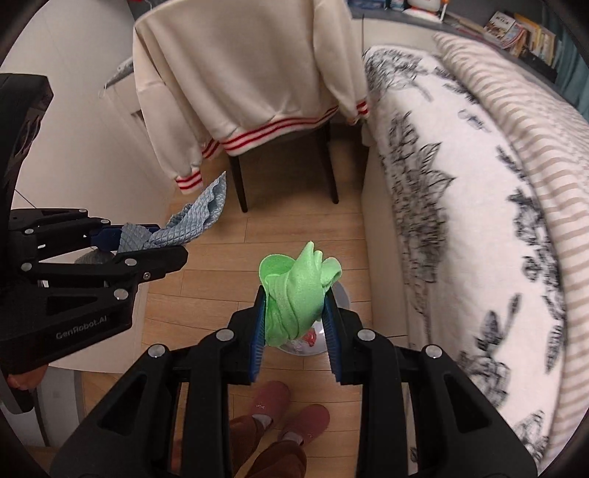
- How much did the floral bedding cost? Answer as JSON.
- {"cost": null, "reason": "can't tell from the photo"}
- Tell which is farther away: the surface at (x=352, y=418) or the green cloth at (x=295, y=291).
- the surface at (x=352, y=418)
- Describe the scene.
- A black gripper holds a bunched green cloth above a wood floor, while another gripper at the left holds a grayish cloth. A bed with floral and striped bedding is on the right, and a cream sweatshirt with red-striped trim hangs over a chair at the back. A person's feet in reddish slippers are visible at the bottom.
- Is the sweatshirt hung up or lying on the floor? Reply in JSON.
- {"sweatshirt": "hung up"}
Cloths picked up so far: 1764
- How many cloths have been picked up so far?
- 1764 cloths
